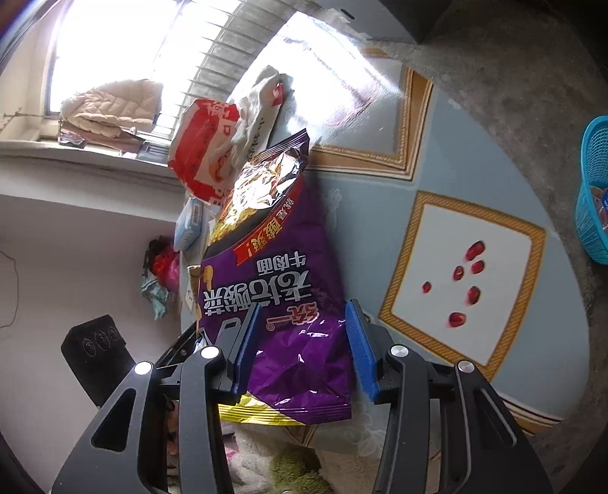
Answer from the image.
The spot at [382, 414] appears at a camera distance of 99 mm.
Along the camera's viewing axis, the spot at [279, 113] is 235 mm out.
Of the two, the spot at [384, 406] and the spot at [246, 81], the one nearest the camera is the spot at [384, 406].
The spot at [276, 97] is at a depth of 235 mm.
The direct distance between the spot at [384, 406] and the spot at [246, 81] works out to 534 mm.
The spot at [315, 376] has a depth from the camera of 113 mm.
